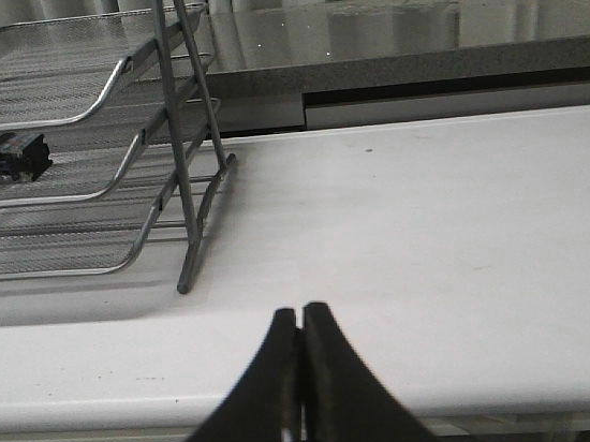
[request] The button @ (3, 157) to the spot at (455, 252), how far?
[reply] 14.8 in or so.
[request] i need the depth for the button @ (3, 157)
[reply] 16.5 in or so.
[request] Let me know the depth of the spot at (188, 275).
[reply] Looks like 17.9 in.
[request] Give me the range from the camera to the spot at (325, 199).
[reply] Its depth is about 22.3 in.
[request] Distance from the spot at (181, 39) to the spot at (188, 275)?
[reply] Looks like 9.3 in.
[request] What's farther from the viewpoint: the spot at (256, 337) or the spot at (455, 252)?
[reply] That would be the spot at (455, 252).
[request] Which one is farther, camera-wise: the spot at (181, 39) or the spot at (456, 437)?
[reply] The spot at (181, 39) is farther.
